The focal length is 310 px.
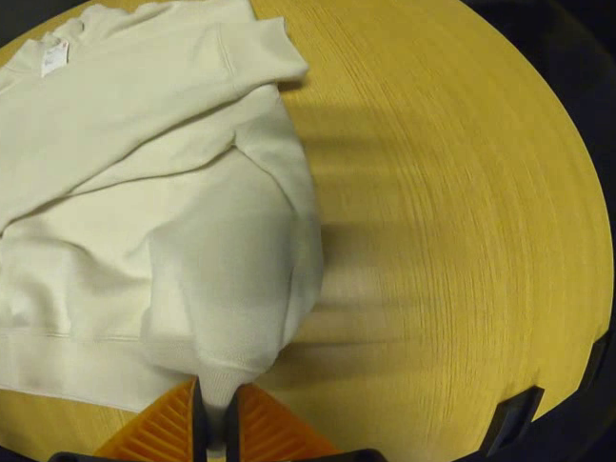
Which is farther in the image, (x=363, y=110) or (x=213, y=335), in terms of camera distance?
(x=363, y=110)

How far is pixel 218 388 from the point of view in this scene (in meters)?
0.119

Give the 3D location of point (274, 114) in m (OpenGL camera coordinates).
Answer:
(-0.020, 0.101, -0.218)

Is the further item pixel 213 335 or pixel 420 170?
pixel 420 170

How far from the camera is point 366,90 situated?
0.239m

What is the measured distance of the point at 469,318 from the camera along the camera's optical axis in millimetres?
209

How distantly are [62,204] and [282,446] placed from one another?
23.8 centimetres

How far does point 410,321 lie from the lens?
0.206 metres

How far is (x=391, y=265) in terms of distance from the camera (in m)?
0.212

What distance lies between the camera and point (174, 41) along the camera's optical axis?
226 millimetres

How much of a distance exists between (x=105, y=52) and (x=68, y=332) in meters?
0.325

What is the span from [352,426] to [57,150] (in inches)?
13.80

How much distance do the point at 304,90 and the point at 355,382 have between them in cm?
26.0

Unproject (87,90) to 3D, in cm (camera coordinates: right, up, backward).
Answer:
(-19.5, 16.4, -20.5)

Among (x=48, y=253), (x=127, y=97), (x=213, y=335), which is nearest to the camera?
(x=213, y=335)

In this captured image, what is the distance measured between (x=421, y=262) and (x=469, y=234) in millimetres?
54

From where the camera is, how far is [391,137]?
0.231 meters

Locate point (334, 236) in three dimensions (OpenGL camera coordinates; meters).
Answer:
(0.019, -0.004, -0.212)

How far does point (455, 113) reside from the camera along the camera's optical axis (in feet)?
0.798

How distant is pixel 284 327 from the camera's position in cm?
15.1

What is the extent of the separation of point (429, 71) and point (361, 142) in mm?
140

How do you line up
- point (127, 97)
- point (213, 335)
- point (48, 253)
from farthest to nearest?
1. point (127, 97)
2. point (48, 253)
3. point (213, 335)
